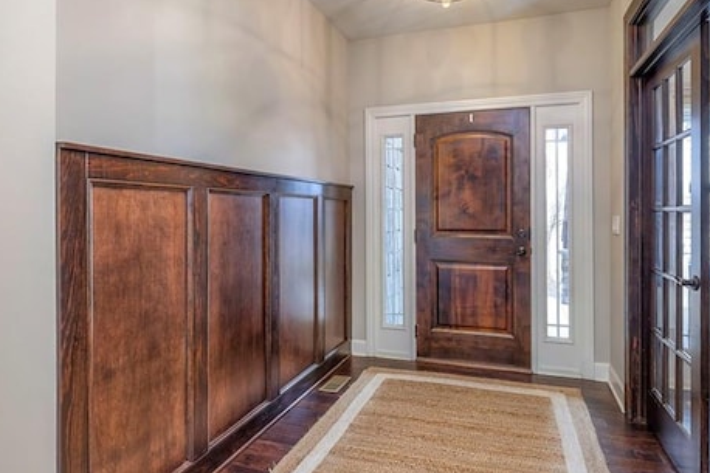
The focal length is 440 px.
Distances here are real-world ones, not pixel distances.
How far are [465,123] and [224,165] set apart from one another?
77.2 inches

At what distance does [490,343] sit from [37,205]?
2953mm

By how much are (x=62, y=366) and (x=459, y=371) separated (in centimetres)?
257

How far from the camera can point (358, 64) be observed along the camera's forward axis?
3.67m

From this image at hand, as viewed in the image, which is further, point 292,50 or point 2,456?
point 292,50

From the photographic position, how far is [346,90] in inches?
145

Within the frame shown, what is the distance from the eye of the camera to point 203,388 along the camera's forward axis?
2.07m

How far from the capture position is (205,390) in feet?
6.82

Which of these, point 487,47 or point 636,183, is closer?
point 636,183

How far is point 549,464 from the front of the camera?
2042mm

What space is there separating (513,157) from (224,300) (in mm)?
2281

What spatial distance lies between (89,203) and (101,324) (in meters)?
0.41

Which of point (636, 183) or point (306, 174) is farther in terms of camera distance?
point (306, 174)

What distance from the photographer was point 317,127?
320 cm

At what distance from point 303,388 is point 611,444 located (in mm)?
1799

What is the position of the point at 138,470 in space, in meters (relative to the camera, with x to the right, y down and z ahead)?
(-0.80, 0.87, 1.75)

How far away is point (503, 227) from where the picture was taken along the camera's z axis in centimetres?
329

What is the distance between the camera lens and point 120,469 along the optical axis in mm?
1672

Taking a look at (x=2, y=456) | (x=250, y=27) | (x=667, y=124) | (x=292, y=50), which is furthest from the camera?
(x=292, y=50)

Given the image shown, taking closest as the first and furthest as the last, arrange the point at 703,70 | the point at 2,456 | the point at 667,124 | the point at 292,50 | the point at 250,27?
the point at 2,456, the point at 703,70, the point at 667,124, the point at 250,27, the point at 292,50

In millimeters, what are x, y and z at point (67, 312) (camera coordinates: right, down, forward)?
(-886, 233, 1456)

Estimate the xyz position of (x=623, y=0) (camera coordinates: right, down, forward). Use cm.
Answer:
(163, -143, 250)

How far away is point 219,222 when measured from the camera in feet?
6.99
